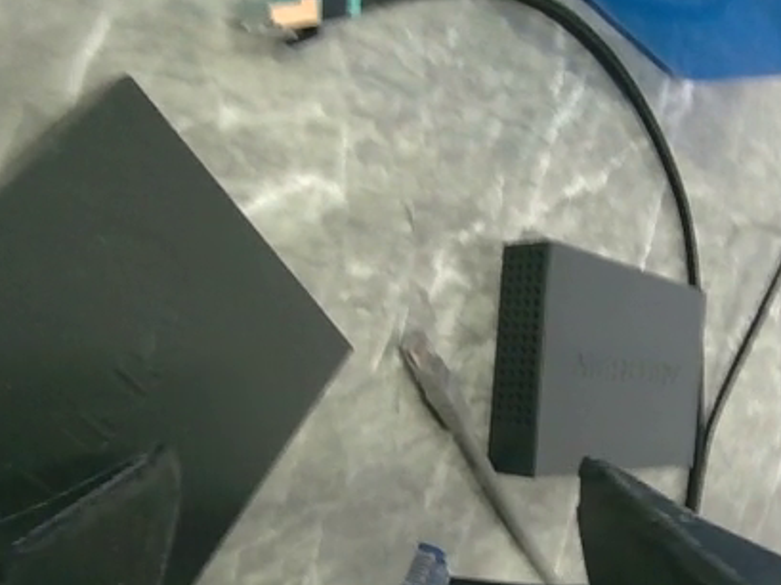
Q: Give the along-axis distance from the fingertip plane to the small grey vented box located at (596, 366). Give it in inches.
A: approx. 5.6 inches
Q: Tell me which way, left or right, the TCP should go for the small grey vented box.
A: right
